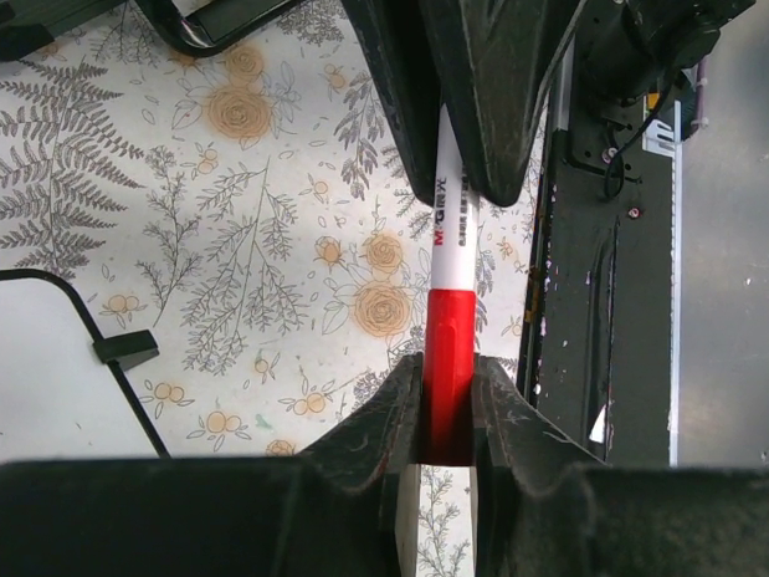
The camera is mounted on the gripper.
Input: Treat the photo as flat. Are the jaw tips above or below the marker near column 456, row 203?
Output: below
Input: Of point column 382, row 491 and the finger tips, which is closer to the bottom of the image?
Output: point column 382, row 491
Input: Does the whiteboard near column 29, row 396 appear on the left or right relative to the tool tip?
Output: left
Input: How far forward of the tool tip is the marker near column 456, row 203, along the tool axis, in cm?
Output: approximately 1 cm
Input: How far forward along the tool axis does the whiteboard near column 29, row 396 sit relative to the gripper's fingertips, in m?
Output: approximately 0.04 m
